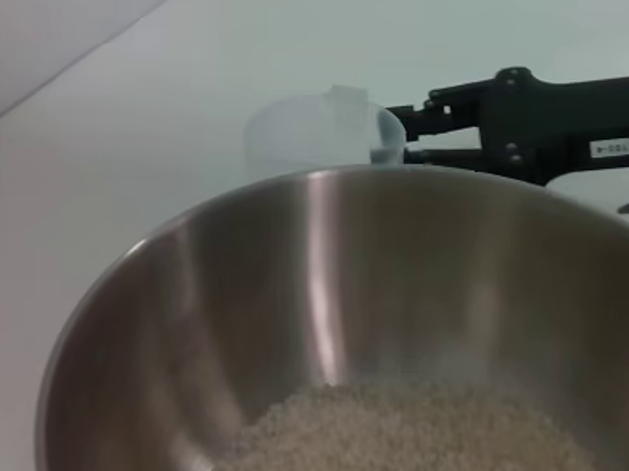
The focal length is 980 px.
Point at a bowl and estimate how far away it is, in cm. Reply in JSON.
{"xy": [337, 277], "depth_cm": 38.7}
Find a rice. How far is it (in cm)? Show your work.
Position in the image: (377, 442)
Edges: (235, 445), (578, 445)
Span in pixels = 578 - 235 = 343 px
Actual span ≈ 12.7 cm
Distance = focal length * actual span / span in pixels = 980 * 12.7 / 343 = 36.3 cm
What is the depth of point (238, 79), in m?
0.616
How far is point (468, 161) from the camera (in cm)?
45.5
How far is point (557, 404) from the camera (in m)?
0.377
